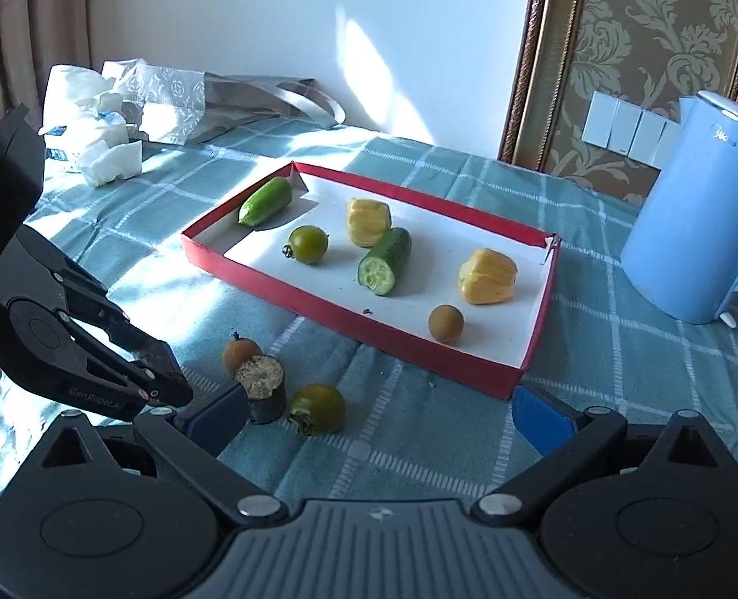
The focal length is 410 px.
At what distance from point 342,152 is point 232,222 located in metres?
0.228

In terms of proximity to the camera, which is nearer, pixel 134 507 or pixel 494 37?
pixel 134 507

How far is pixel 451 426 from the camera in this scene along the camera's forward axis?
264 mm

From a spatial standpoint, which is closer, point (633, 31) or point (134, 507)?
point (134, 507)

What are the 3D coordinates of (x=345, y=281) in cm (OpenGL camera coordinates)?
(-2.1, 1.6, -36.0)

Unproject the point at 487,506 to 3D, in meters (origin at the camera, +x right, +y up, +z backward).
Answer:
(0.018, -0.033, -0.057)

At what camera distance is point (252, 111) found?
0.674 meters

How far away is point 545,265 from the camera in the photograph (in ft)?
1.240

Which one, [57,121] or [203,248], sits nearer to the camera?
[203,248]

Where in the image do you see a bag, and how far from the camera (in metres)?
(110, 130), 0.502 metres

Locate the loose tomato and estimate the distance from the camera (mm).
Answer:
(318,407), 237 mm

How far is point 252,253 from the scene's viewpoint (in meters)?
0.381

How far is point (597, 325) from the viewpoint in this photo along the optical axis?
341 millimetres

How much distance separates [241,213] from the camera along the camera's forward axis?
0.396 meters

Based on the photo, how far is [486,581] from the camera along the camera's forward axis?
0.042m

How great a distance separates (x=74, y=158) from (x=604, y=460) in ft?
2.304

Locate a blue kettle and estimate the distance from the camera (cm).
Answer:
[714, 229], 29.3 cm

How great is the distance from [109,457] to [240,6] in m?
0.971

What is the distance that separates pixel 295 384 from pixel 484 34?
2.166 feet

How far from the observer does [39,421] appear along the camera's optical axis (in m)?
0.225
